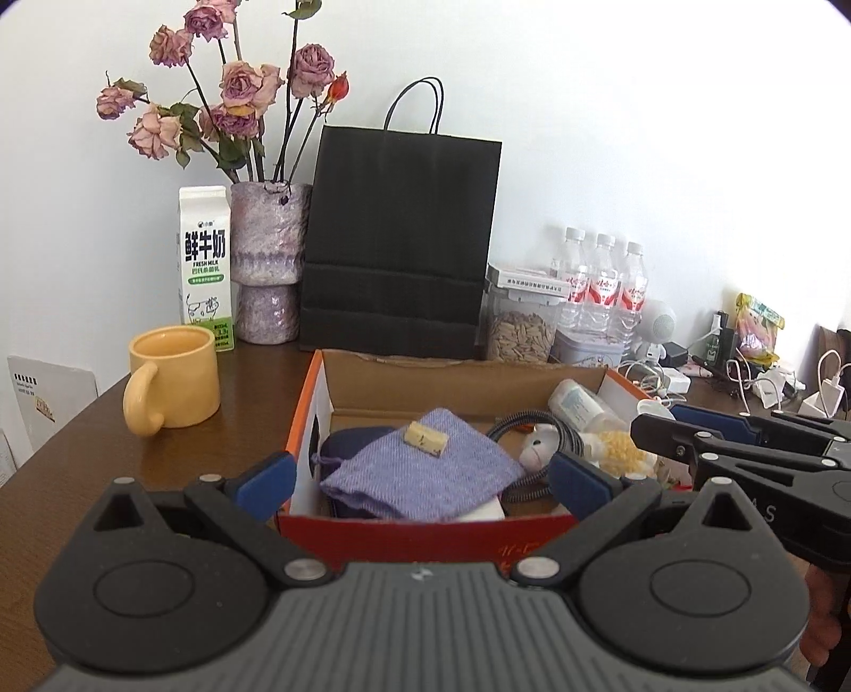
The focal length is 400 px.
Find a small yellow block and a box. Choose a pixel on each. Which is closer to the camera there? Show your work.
Small yellow block: at (427, 439), depth ≈ 28.9 cm
Box: at (426, 538), depth ≈ 18.3 cm
Compare the depths: 18.3 < 28.9
Closer to the camera: box
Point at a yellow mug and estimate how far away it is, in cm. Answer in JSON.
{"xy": [176, 375], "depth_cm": 31.5}
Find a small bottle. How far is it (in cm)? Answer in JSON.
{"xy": [577, 402], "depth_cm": 37.7}
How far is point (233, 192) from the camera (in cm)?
48.5
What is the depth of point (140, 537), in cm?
5.6
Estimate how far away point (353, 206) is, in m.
0.510
